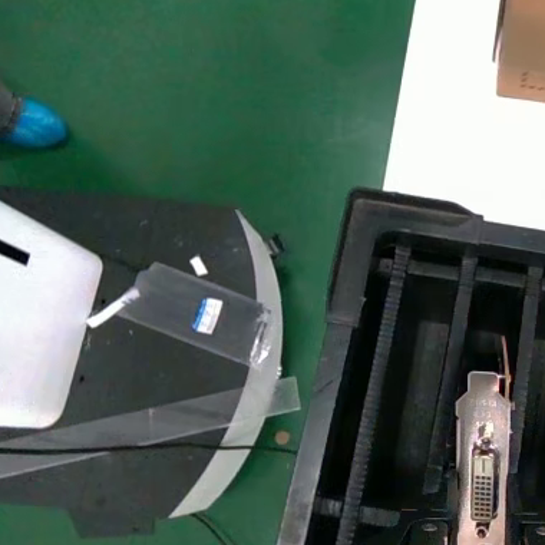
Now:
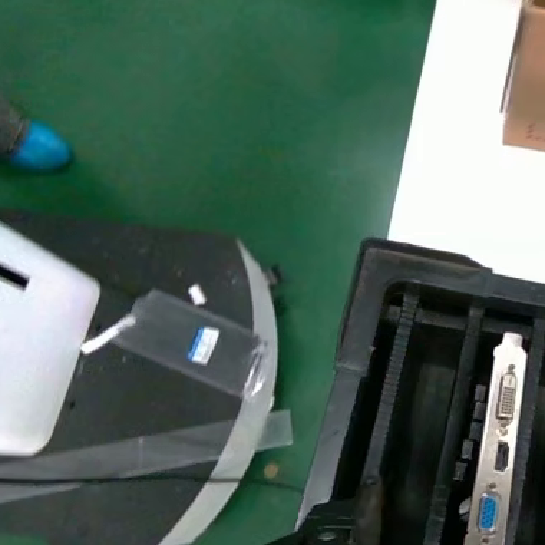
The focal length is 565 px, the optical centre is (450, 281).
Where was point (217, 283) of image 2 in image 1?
[218, 253]
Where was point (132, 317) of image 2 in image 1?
[136, 290]
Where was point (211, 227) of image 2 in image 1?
[211, 199]
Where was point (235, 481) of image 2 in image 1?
[247, 448]
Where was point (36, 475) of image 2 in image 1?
[51, 447]
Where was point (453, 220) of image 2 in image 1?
[448, 174]
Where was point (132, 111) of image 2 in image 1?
[125, 84]
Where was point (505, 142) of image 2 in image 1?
[499, 93]
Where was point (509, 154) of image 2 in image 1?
[503, 104]
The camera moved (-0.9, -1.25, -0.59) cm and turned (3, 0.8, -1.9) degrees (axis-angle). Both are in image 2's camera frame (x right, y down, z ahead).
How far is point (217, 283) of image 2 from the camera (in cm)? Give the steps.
Match in image 1: (218, 253)
Lens distortion: small
Corrected for the turn = (218, 253) rotated by (-3, -0.8, 1.9) degrees = (210, 275)
Shift in y = 275 − 283 = -8 px, too small to triangulate
Estimated depth ≈ 91.3 cm
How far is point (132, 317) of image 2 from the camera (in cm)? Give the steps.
Match in image 1: (136, 290)
Lens distortion: small
Corrected for the turn = (136, 290) rotated by (-3, -0.8, 1.9) degrees = (124, 309)
Shift in x = 124 − 132 = -8 px, too small to triangulate
Estimated depth ≈ 88.2 cm
